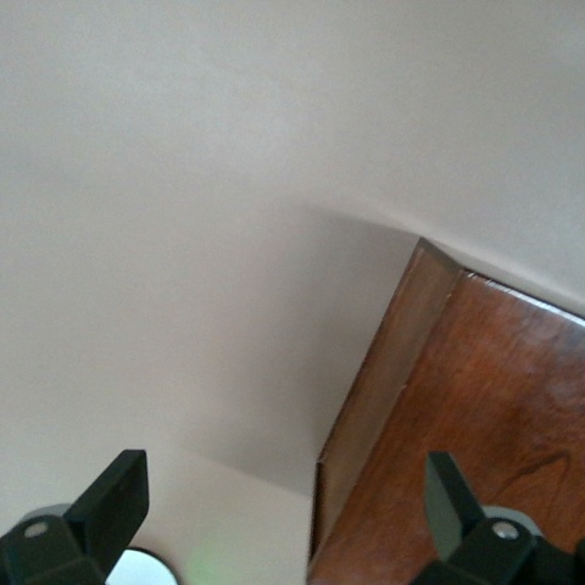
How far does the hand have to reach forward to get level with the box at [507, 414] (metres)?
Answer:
0.24
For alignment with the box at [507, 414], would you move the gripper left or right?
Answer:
right
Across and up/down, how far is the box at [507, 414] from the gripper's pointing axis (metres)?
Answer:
right by 0.18, down by 0.06
